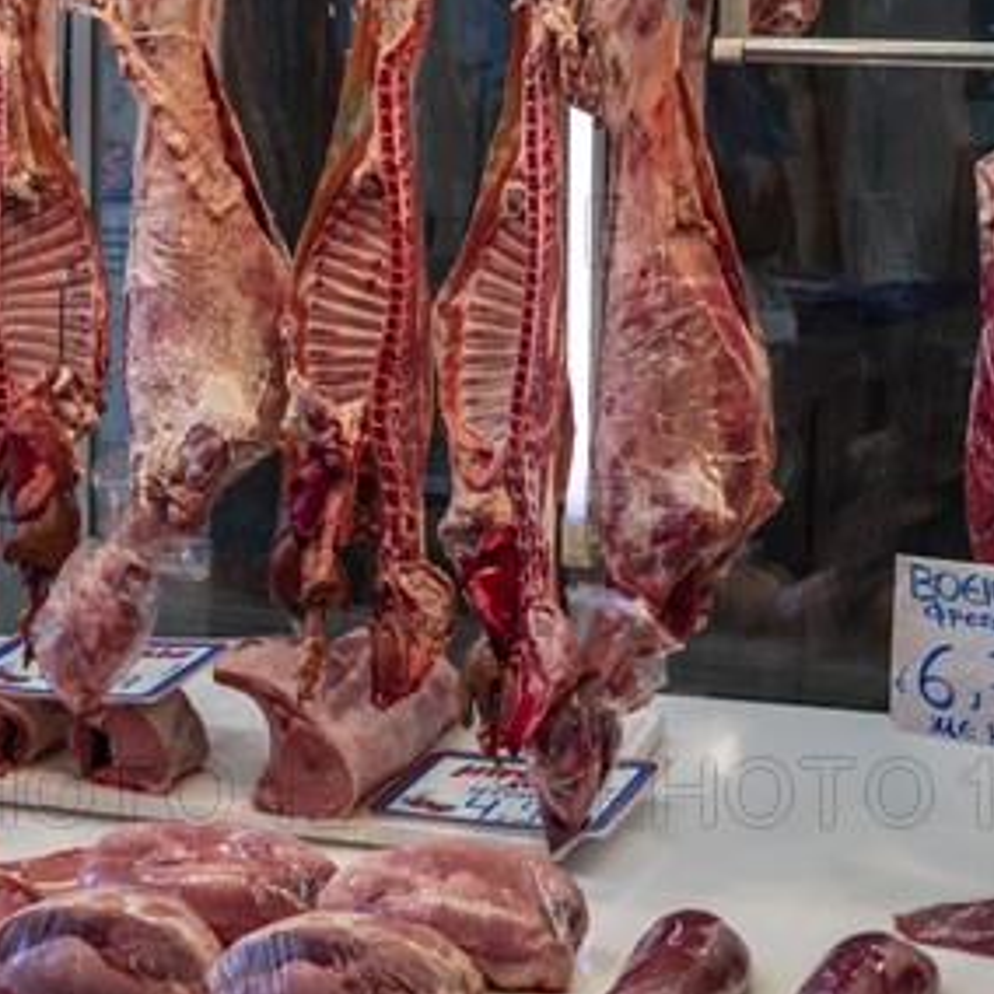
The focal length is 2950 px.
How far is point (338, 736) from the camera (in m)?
4.578
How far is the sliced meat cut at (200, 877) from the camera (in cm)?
418.0
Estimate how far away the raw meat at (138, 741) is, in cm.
471.9
